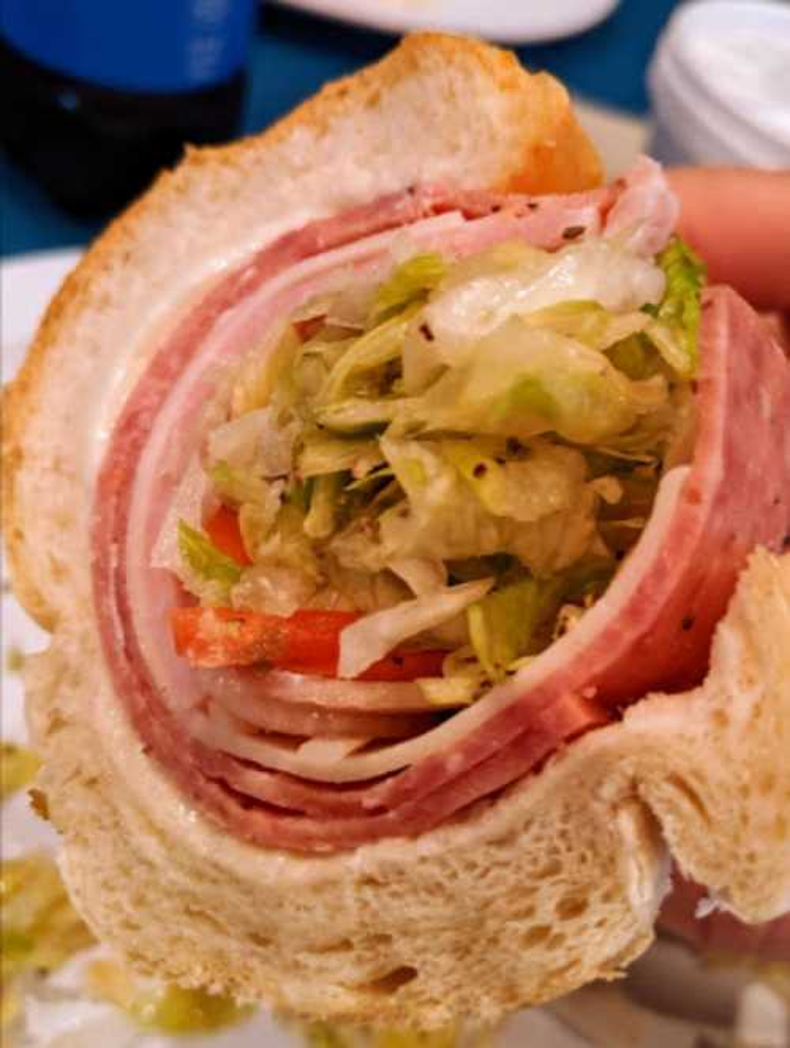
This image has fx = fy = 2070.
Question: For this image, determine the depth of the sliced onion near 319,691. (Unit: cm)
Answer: 20.8 centimeters

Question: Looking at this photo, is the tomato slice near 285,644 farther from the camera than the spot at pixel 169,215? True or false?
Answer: false

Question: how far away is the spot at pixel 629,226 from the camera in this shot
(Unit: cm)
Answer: 22.0 centimeters

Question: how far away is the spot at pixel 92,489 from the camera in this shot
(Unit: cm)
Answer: 24.9 centimeters

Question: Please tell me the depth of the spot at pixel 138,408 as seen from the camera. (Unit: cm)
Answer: 24.3 centimeters

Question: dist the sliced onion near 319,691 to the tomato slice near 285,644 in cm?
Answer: 0.6 centimeters

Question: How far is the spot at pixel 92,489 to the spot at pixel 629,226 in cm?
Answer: 7.3 centimeters

